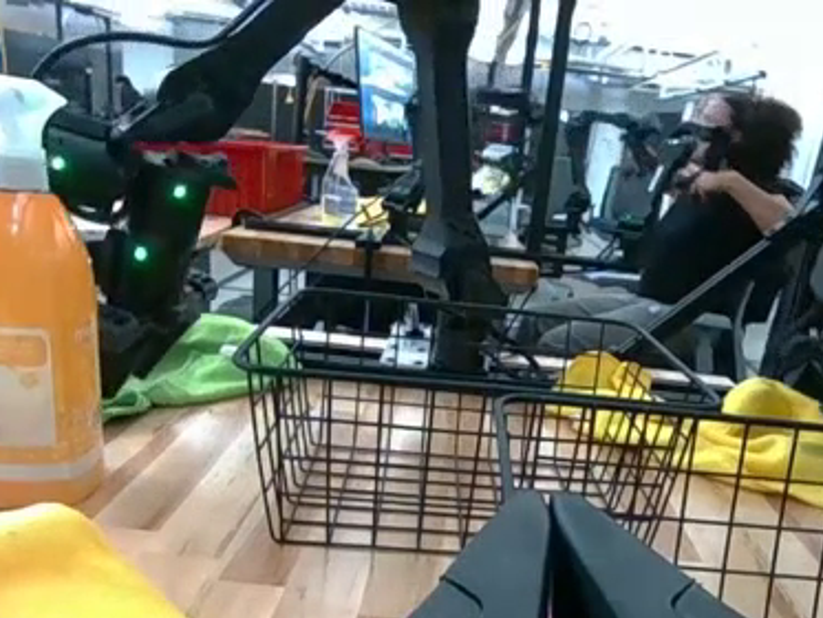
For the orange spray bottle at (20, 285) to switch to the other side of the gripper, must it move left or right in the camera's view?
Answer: Right.
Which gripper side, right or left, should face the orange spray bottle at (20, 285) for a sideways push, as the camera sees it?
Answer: Left.
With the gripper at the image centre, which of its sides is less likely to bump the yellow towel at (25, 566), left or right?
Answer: Right.
